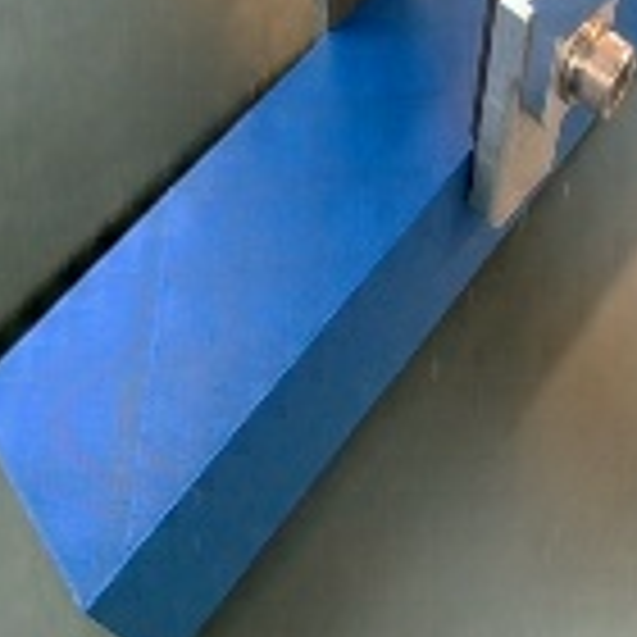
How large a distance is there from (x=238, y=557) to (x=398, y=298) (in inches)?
2.01

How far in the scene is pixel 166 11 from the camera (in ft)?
0.586

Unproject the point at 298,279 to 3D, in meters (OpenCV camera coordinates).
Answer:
(-0.004, -0.006, 0.137)

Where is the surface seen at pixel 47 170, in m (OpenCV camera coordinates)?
(-0.063, -0.026, 0.171)

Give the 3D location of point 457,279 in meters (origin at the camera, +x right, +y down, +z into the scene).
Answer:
(0.033, -0.007, 0.166)

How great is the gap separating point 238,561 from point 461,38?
3.83 inches

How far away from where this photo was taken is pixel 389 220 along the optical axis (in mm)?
140

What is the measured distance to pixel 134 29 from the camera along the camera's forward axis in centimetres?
17.6

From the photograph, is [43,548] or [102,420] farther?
[43,548]

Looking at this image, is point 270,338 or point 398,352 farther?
point 398,352

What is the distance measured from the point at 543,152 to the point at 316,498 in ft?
0.239

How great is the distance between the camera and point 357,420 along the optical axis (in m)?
0.161

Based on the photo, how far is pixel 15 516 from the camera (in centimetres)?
16.0

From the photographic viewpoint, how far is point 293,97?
154 millimetres

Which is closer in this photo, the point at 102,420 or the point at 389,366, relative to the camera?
the point at 102,420

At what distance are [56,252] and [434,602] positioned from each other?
10.4cm

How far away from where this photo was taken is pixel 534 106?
124 millimetres

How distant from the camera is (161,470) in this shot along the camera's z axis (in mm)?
127

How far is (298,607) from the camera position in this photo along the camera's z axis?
145mm

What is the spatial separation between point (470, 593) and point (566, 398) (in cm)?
3.9

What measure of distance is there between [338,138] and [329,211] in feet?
0.046
